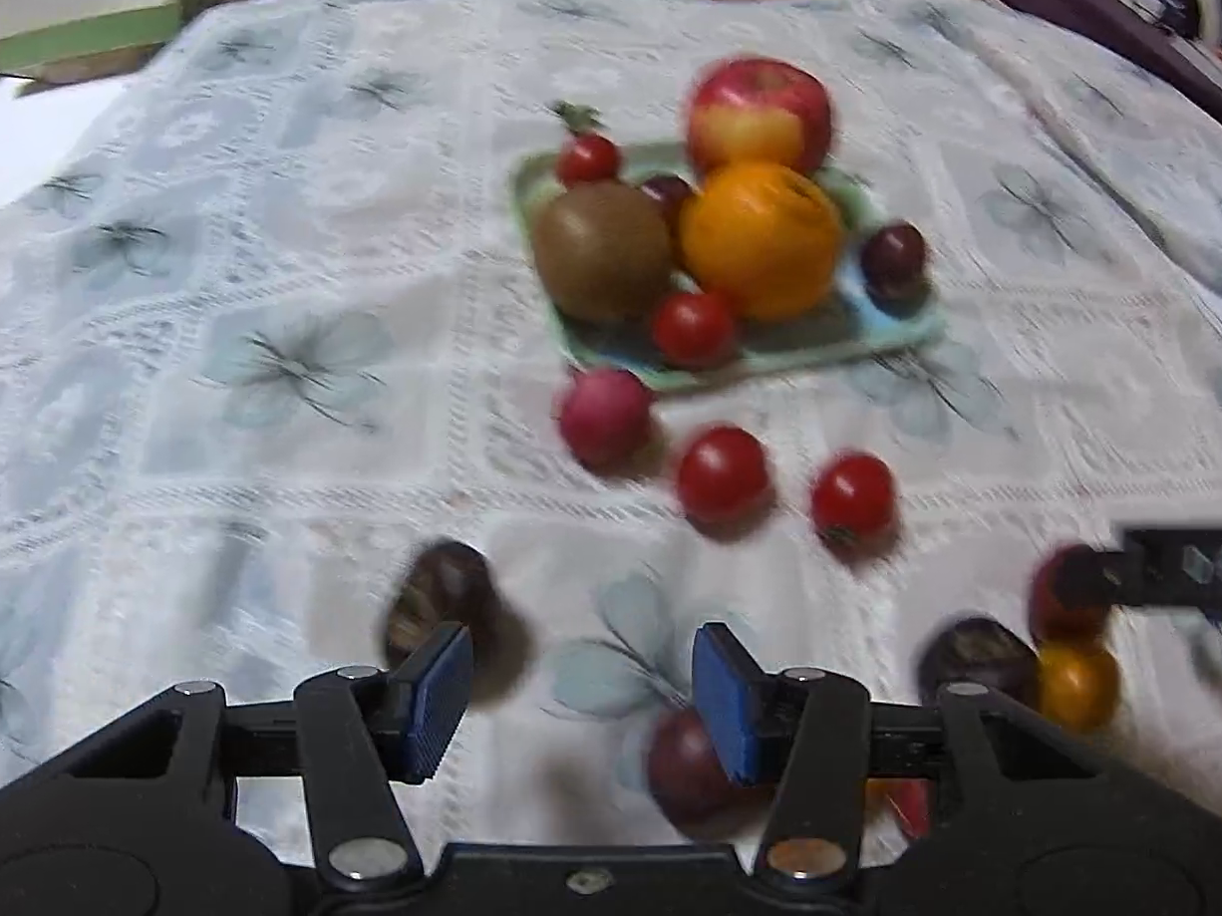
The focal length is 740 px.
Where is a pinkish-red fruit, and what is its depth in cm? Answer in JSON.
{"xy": [606, 415], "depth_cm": 26.0}
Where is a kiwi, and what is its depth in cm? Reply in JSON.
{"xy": [604, 250], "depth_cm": 28.3}
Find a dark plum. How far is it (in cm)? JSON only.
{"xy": [895, 260], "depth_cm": 32.4}
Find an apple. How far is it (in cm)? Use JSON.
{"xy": [761, 114], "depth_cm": 30.3}
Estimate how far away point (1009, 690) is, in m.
0.205
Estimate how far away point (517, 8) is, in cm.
50.0
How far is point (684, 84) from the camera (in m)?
0.439
